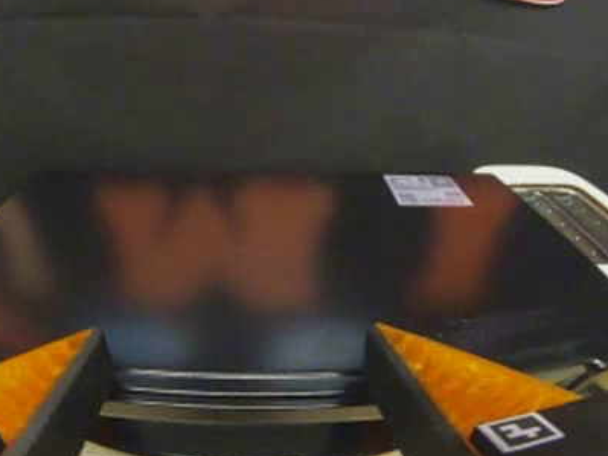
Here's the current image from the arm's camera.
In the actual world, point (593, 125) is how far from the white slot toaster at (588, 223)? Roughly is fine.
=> 390 millimetres
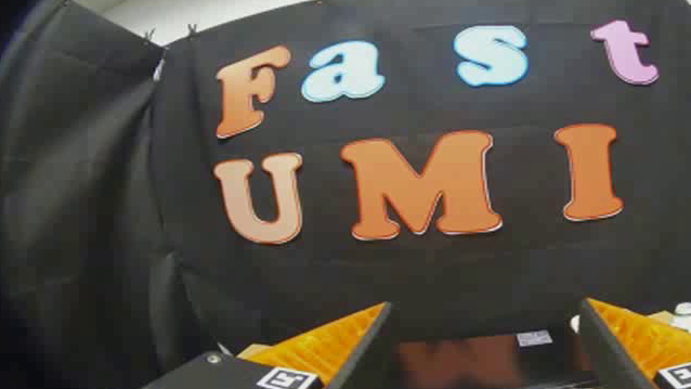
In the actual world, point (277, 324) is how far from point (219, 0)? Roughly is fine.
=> 1808 millimetres
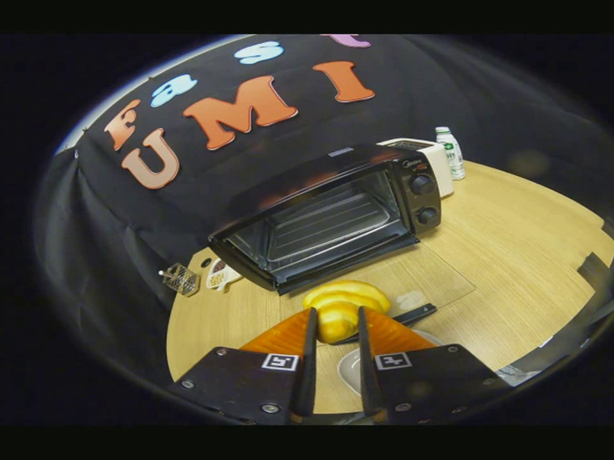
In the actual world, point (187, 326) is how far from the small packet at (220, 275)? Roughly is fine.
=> 213 millimetres
